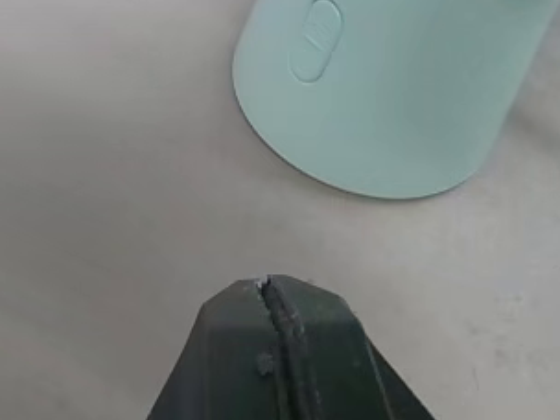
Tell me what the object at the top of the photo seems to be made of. It seems to be made of smooth, matte plastic.
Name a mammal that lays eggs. The platypus is a mammal that lays eggs.
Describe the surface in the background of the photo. It is a plain, pale greyish surface with a few faint marks and soft shadows.
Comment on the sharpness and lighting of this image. Slightly soft focus, with dim, diffuse lighting.
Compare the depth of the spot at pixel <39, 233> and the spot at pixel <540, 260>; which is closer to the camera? The spot at pixel <39, 233>
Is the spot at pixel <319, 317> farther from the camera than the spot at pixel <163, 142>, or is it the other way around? The spot at pixel <163, 142>
